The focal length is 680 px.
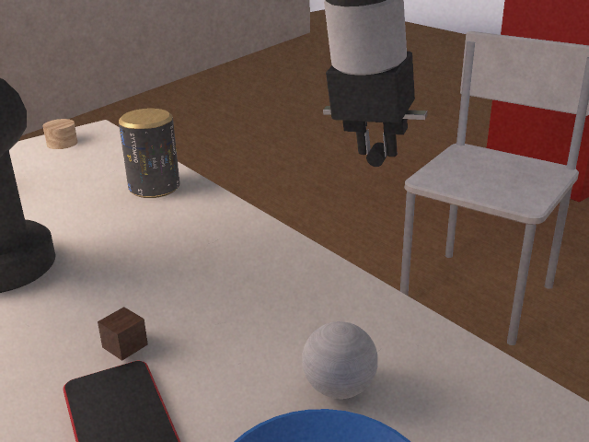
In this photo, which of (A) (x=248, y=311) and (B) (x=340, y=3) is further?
(A) (x=248, y=311)

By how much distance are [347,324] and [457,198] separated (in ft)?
5.001

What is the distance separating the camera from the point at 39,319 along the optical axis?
718mm

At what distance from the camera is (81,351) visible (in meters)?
0.671

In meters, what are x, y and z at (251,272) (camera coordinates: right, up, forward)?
(-0.050, -0.059, 0.793)

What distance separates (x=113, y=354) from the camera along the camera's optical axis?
664mm

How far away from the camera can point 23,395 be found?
2.026 ft

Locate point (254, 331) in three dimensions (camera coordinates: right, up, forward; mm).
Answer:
(-41, -112, 695)

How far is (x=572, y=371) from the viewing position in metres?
2.038

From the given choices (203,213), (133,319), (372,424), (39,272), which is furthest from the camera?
(203,213)

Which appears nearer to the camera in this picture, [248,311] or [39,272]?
[248,311]

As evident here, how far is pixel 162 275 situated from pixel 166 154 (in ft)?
0.728

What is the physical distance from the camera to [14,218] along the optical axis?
767 millimetres

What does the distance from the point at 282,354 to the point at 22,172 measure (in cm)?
60.2

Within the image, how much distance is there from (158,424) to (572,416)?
0.351 metres

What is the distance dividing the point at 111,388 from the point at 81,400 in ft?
0.090

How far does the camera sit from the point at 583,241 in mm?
2707

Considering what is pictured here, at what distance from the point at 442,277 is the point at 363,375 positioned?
6.507 ft

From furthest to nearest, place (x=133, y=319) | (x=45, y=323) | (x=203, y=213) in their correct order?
(x=203, y=213) → (x=45, y=323) → (x=133, y=319)

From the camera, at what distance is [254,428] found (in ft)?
1.783

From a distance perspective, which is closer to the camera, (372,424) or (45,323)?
(372,424)

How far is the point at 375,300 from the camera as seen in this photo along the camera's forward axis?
73.8cm

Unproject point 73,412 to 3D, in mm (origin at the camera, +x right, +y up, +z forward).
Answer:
(-189, -164, 585)
